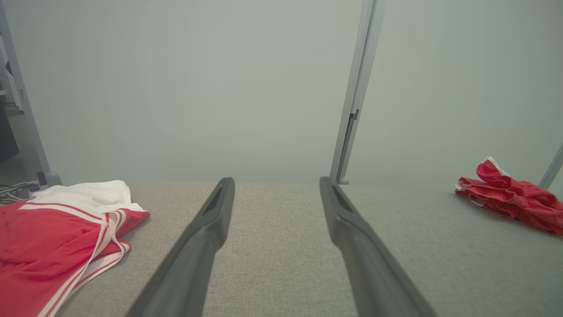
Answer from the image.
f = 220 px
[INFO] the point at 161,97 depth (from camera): 63 cm.
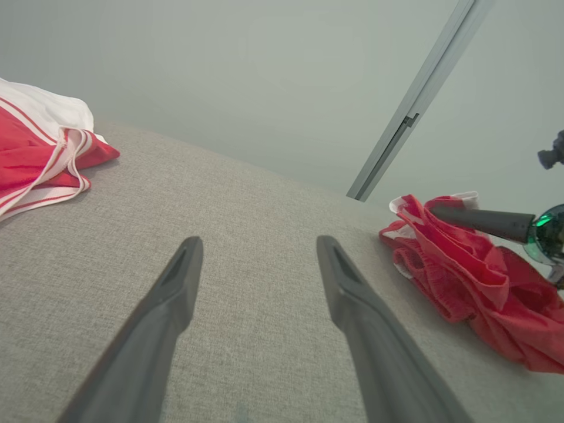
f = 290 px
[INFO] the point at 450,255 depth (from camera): 26 cm.
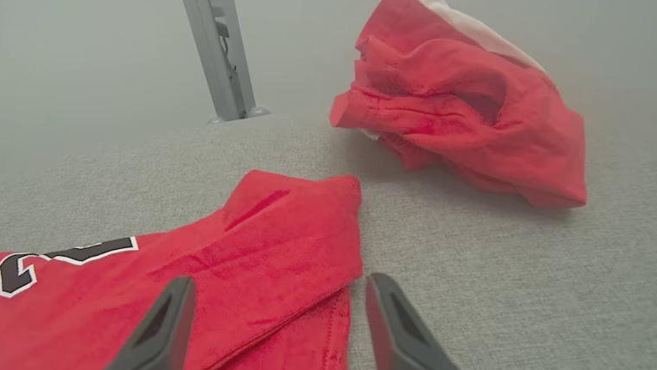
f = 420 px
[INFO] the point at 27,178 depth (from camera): 34 cm.
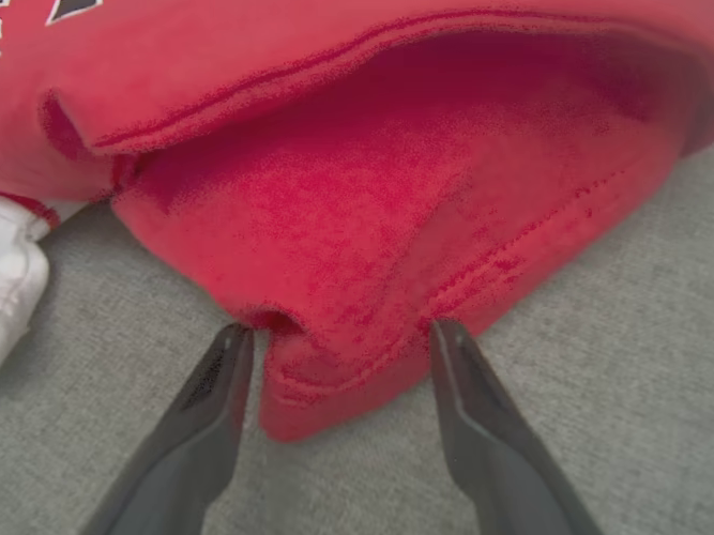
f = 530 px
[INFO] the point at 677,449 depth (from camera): 10 cm.
